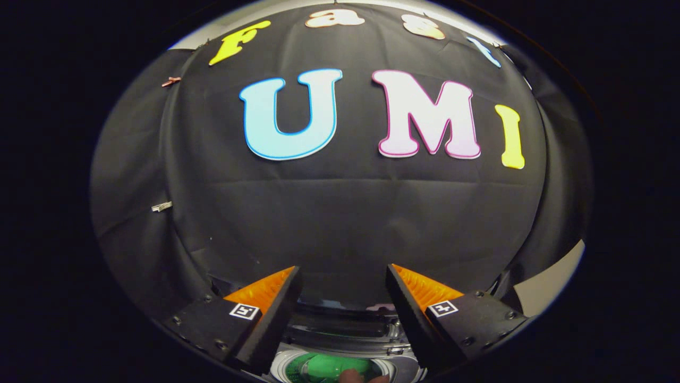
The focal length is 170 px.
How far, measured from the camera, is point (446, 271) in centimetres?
55.4

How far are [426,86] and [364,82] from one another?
19.6cm

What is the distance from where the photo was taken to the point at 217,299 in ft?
0.207

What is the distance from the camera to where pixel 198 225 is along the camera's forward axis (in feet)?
1.817

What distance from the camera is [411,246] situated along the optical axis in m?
0.526

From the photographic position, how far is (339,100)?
41.0cm

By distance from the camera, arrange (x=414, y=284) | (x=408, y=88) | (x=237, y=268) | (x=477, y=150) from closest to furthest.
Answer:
(x=414, y=284), (x=408, y=88), (x=477, y=150), (x=237, y=268)

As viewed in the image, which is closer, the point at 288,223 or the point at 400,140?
the point at 400,140

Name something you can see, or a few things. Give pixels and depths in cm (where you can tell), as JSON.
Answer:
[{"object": "washing machine", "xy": [345, 340]}, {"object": "small square fiducial tag", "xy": [244, 311], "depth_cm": 6.0}]

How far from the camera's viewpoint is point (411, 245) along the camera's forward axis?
1.726 feet

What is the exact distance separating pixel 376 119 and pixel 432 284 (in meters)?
0.455

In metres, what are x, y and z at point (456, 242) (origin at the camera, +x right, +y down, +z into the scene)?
(0.404, 0.181, 0.519)

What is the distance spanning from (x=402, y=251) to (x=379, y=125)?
1.480 ft

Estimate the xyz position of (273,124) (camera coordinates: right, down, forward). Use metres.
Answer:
(-0.204, -0.246, 0.431)

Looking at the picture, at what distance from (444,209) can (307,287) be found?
0.593m

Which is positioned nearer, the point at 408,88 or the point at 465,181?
the point at 408,88

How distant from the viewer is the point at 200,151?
0.453 m

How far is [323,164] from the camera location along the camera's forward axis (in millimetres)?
465
